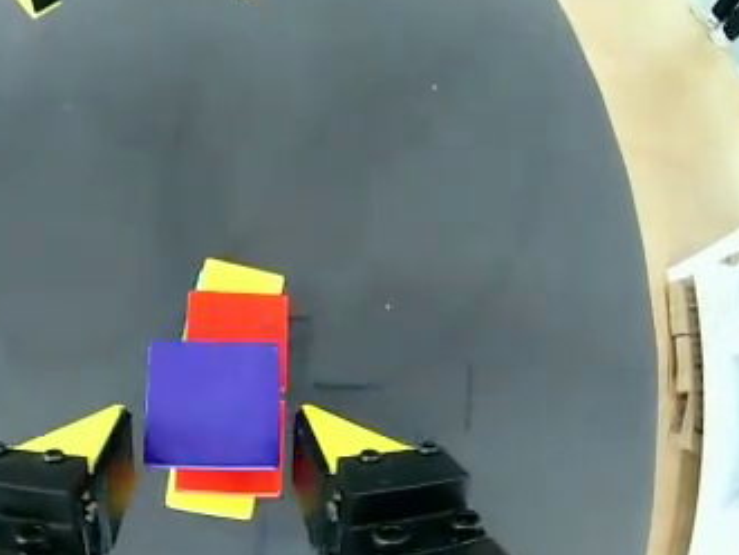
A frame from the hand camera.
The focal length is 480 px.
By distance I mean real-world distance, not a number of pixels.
Estimate the distance that separates the spot at pixel (594,480) and the spot at pixel (509,7).

41.6 centimeters

Looking at this photo, what's the depth of the spot at pixel (375,233)?

29.0 centimeters

Which one is deeper in the image, the spot at pixel (554,164) or the spot at pixel (319,347)?

the spot at pixel (554,164)

Give me the depth of the spot at pixel (357,184).

29.7 centimeters

Tell me if the spot at pixel (594,480) is beyond 10 centimeters from the camera.

yes

Say which is nearer to the lens: the spot at pixel (413,249) or the spot at pixel (509,7).

the spot at pixel (413,249)

